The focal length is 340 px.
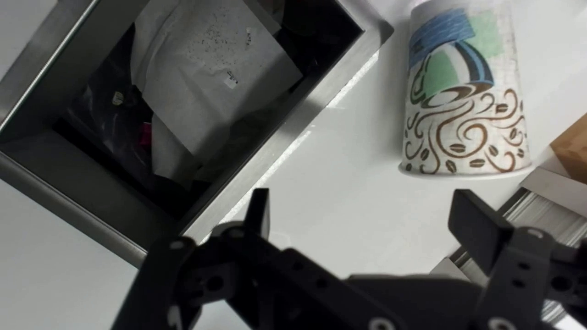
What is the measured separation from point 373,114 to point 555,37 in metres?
0.16

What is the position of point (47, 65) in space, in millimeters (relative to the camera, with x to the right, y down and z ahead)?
(-180, -73, 243)

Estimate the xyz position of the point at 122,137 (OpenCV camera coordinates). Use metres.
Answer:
(-0.227, -0.038, 0.440)

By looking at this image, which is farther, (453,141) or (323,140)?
(323,140)

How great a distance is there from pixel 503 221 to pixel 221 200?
8.26 inches

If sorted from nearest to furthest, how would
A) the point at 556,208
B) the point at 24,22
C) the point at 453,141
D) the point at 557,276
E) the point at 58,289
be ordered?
the point at 557,276
the point at 453,141
the point at 24,22
the point at 556,208
the point at 58,289

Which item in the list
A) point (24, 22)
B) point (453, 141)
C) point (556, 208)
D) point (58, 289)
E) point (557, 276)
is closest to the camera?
point (557, 276)

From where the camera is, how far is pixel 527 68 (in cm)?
27.6

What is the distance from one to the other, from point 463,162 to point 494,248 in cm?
8.1

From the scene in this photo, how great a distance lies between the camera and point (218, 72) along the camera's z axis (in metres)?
0.40

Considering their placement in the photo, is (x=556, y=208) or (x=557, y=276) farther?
(x=556, y=208)

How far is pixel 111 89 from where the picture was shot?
43.8 cm

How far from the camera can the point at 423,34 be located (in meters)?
0.22

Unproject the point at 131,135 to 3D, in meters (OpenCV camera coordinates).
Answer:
(-0.220, -0.041, 0.449)

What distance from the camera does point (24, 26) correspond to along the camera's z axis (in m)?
0.23

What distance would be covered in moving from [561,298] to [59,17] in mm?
319

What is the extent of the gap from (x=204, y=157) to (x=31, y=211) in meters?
0.18

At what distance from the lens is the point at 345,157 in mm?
284

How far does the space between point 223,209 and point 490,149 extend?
0.20 meters

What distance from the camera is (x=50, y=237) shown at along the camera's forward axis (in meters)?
0.28

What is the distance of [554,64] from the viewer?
27.6 cm

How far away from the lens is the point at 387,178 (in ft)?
0.96

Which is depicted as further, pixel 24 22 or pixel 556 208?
pixel 556 208
